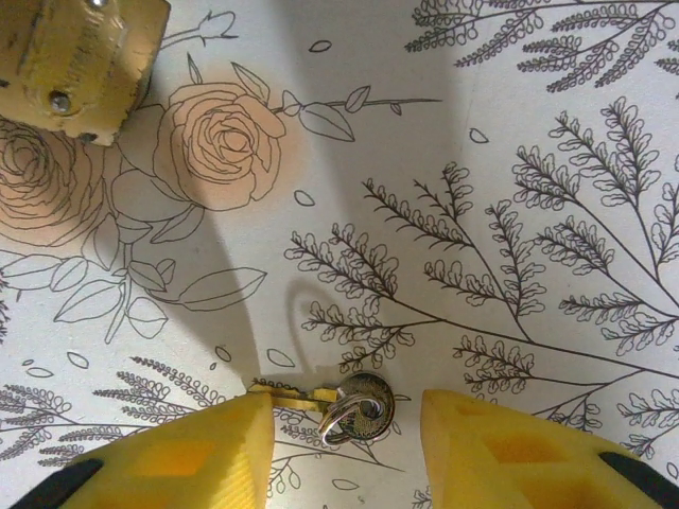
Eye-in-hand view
line length pixel (393, 177) to the key near (360, 407) (mm) = 52
line length the floral tablecloth near (509, 159) to pixel (609, 186) (mm) = 22
line length pixel (603, 67) to pixel (209, 399) (mm) = 111
line length pixel (12, 355) to pixel (138, 39) (mm) = 79
